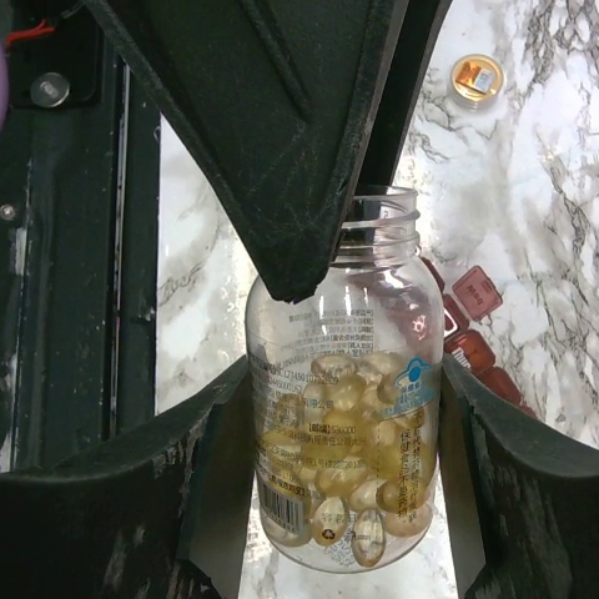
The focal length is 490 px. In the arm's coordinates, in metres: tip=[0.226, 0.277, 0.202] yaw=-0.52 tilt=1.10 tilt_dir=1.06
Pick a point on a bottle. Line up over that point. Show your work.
Bottle: pixel (345, 361)
Going straight down, the gripper lands at: (348, 366)
Error right in the picture ≈ 0.001 m
Error up in the picture ≈ -0.002 m
Picture right, in the arm's axes = (cos(yaw), sin(yaw)) = (cos(-0.52), sin(-0.52)) = (0.868, -0.497)
Picture up, in the arm's axes = (-sin(yaw), cos(yaw)) = (0.497, 0.868)
Move = error right * picture right + error up * picture up = 0.001 * (0.868, -0.497) + (-0.002) * (0.497, 0.868) = (0.000, -0.002) m
Target = tip + move = (0.226, 0.277) + (0.000, -0.002) = (0.226, 0.275) m
Distance to move = sqrt(0.000^2 + (-0.002)^2) = 0.002 m
Lined up before the move (within 0.02 m)? 0.002 < 0.02, so yes
